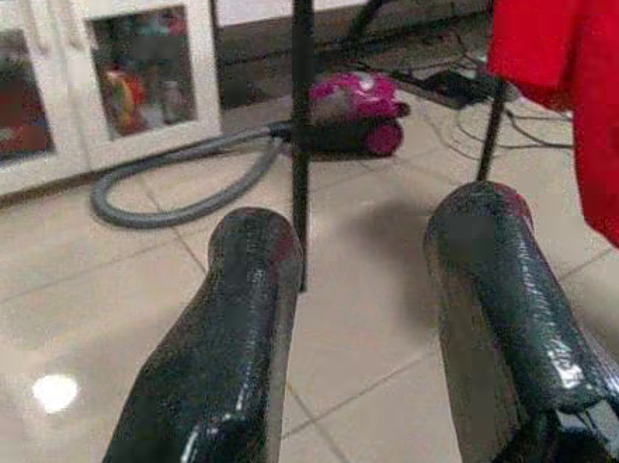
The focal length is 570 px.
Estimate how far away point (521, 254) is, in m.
0.076
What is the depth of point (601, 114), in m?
0.458
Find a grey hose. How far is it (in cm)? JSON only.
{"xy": [122, 218], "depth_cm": 125.8}
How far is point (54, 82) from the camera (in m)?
1.228
